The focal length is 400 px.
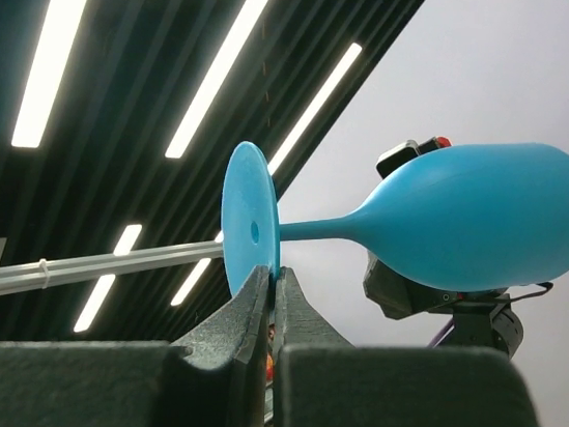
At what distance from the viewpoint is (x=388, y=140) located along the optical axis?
31.15 inches

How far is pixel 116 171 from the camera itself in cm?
211.0

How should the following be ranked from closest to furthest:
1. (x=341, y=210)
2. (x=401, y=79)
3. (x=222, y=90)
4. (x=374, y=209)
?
(x=374, y=209)
(x=401, y=79)
(x=341, y=210)
(x=222, y=90)

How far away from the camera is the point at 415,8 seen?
2645 mm

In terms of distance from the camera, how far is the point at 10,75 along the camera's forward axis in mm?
1542

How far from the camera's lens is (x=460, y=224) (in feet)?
0.473

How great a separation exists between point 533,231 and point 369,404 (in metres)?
0.139

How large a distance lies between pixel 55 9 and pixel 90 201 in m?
0.942

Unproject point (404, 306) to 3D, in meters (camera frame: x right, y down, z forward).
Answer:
(0.094, 0.073, 0.311)

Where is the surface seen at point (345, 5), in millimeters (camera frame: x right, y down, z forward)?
(353, -1196, 2335)

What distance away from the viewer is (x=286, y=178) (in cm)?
319.8

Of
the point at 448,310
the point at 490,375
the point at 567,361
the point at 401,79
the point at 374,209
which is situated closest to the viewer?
the point at 490,375

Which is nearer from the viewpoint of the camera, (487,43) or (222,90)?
(487,43)

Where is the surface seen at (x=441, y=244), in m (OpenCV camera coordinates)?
(0.058, 0.011, 0.147)

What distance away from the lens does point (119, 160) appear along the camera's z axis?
6.822 feet

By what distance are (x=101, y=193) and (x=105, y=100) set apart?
0.567m

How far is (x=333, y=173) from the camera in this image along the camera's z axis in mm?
872

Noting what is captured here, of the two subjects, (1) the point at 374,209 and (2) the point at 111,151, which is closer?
(1) the point at 374,209

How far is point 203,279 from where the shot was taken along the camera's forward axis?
360.5 centimetres

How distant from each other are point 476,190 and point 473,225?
1.3cm

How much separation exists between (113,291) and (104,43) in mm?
1836

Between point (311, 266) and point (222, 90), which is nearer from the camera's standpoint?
point (311, 266)

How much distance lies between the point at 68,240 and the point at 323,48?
5.995 ft
